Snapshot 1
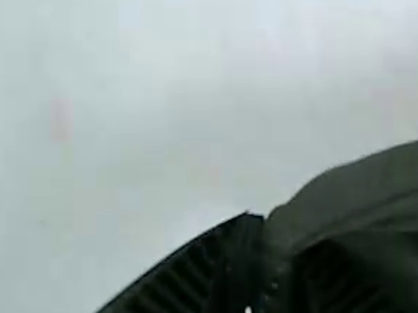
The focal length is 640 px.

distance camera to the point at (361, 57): 226 millimetres.
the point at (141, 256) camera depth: 252 millimetres.
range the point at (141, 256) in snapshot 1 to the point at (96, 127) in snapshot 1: 55 millimetres.
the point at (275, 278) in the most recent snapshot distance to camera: 118 millimetres.
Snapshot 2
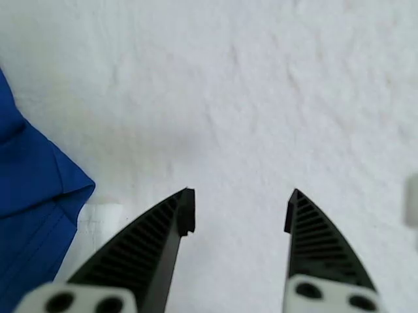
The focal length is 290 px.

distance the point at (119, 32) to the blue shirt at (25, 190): 114 millimetres.
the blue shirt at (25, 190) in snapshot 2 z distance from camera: 178 millimetres.
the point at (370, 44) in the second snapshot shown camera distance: 174 millimetres.
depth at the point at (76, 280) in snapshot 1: 262 millimetres.
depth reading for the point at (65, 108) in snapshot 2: 199 millimetres.
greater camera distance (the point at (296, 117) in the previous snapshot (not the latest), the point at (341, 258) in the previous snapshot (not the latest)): The point at (296, 117) in the previous snapshot (not the latest).
